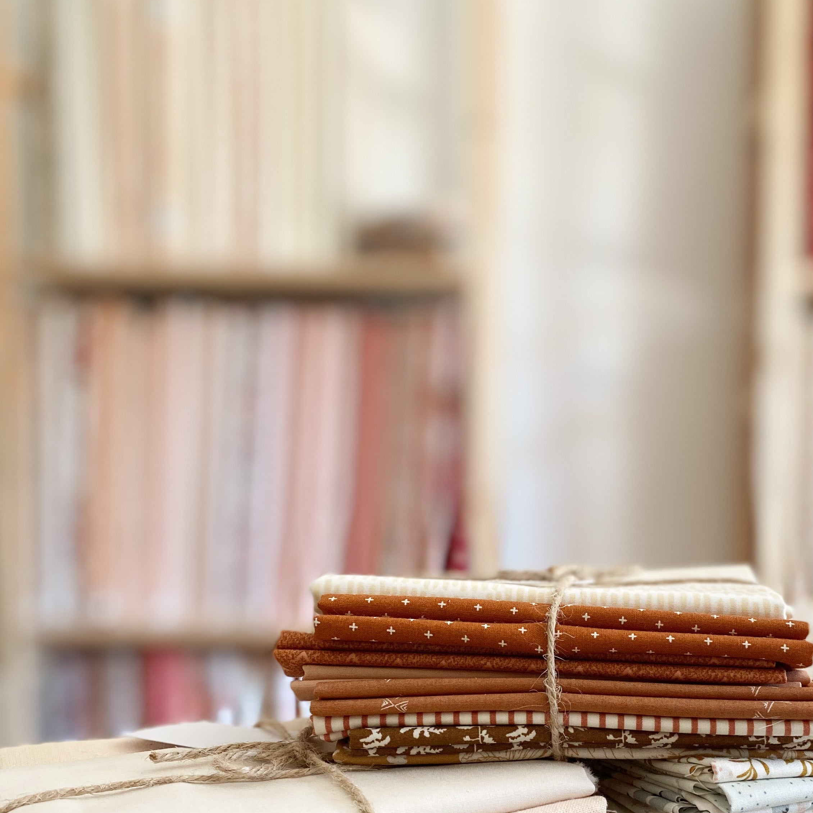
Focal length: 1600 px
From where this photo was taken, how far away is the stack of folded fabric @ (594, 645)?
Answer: 46.9cm
